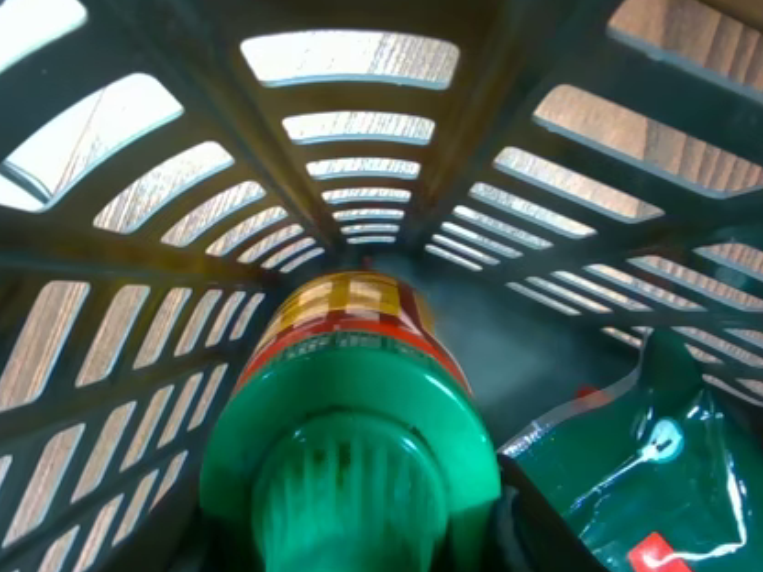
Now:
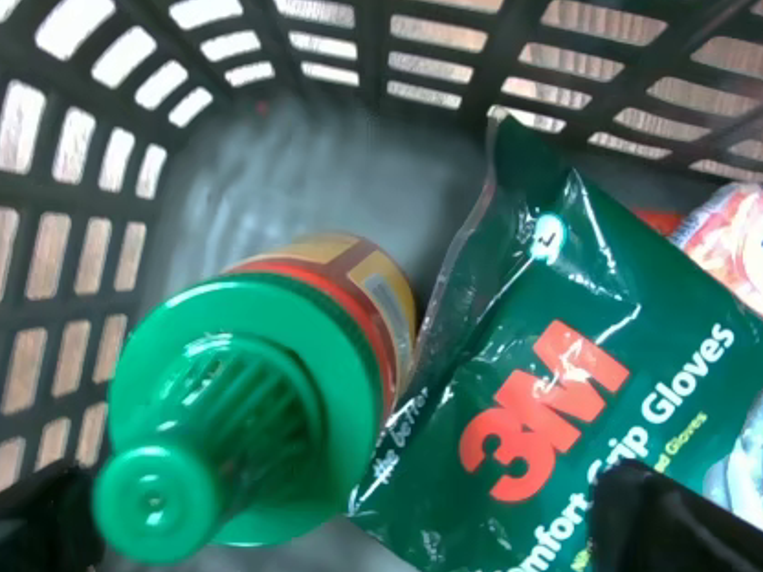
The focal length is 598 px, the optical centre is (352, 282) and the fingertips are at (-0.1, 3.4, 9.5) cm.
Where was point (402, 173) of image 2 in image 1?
[495, 349]
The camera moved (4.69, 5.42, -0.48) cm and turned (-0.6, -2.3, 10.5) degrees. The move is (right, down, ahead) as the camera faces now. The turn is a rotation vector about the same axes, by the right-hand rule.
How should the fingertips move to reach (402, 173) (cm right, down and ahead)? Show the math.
Match in image 1: (495, 349)
Lens distortion: small
Without the rotation = (495, 349) rotated by (0.6, 2.3, -10.5) degrees = (530, 314)
Parallax in y = 314 - 173 = 141 px
Pixels from centre = 314 - 282 = 32 px
Depth = (focal length × move down - pixels from centre × move ahead) / parallax = (598 × 5.42 - 32 × (-0.48)) / 141 = (3241.16 - (-15.36)) / 141 = 3256.52 / 141 = 23.1 cm
Right of the camera = (x - centre x) × depth / focal length = (402 - 352) × 23.1 / 598 = 1.9 cm
Down from the camera = (y - centre y) × depth / focal length = (173 - 282) × 23.1 / 598 = -4.2 cm
From the fingertips = (right, down, depth) - fingertips = (1.9, -4.2, 23.1) - (-0.1, 3.4, 9.5) = (2.0, -7.6, 13.6) cm
Would the fingertips close on that exact spot? no
